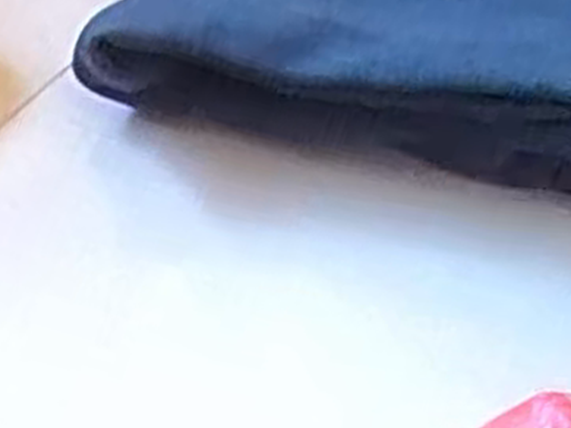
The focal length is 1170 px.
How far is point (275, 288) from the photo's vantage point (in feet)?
2.307

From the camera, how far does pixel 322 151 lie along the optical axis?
703 mm

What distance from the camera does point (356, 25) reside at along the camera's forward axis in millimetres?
667

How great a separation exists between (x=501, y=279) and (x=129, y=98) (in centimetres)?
24.7

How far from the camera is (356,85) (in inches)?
25.22

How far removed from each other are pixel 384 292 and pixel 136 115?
0.607ft

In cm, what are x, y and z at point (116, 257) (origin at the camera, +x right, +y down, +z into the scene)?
(-10.1, 2.6, 70.6)

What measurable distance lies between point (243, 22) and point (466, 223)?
0.178 metres

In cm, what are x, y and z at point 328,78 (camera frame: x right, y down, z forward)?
(2.4, -7.5, 64.4)

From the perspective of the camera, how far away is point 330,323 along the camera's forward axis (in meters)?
0.696

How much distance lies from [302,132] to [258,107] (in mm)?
31

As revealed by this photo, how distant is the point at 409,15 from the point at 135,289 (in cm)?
23.2

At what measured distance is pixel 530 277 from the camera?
0.677 meters

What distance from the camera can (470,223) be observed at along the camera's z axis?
27.37 inches

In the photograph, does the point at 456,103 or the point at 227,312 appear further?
the point at 227,312

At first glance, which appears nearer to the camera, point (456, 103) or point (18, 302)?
point (456, 103)

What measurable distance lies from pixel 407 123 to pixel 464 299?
0.111 metres

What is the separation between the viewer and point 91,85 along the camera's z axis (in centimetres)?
71.3

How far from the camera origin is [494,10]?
2.249ft

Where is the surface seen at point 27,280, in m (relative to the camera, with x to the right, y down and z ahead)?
(-0.155, 0.040, 0.709)
